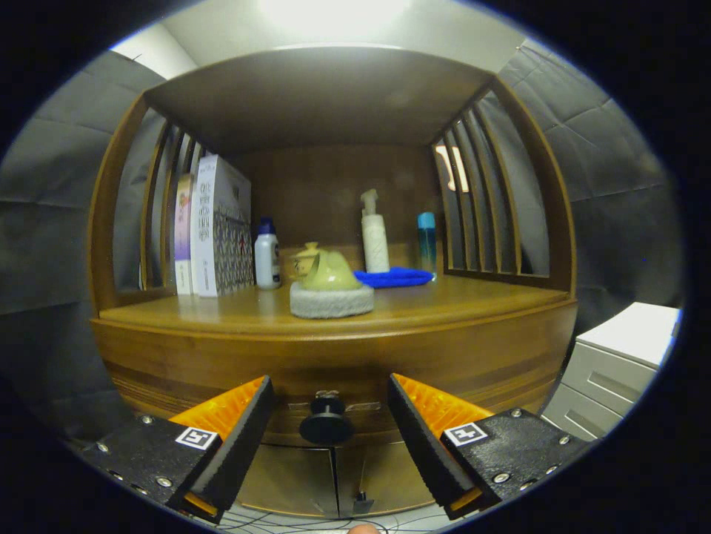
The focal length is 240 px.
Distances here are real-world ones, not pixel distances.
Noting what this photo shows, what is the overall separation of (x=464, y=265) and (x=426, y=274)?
0.444 ft

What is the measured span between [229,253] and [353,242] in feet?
0.856

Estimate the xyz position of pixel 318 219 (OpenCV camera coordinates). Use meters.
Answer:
(-0.077, -0.117, 0.509)

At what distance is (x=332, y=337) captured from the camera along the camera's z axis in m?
0.166

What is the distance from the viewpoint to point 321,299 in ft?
0.615

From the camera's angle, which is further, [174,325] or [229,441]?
[174,325]

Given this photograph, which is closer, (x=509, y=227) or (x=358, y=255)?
(x=509, y=227)

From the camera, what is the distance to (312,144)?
1.618ft

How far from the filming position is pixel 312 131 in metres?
0.434

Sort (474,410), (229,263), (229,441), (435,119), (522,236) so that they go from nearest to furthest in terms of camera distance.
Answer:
1. (229,441)
2. (474,410)
3. (229,263)
4. (435,119)
5. (522,236)

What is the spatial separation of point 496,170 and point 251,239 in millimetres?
486

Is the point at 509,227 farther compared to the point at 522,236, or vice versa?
the point at 522,236

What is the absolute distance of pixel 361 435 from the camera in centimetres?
16.2

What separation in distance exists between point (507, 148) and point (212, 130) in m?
1.278

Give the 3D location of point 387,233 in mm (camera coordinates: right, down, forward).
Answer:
(71, -85, 525)

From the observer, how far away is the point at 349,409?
16.5 centimetres

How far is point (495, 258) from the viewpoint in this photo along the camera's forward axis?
343 millimetres

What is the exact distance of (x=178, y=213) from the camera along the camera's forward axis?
1.027 ft

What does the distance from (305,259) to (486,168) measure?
346 millimetres

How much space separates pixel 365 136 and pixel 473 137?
0.814ft

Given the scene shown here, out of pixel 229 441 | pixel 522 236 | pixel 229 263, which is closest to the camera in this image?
pixel 229 441

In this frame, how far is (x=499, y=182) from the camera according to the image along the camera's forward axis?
0.299 meters

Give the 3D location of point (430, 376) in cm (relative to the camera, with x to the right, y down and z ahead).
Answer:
(6.4, 9.9, 17.2)
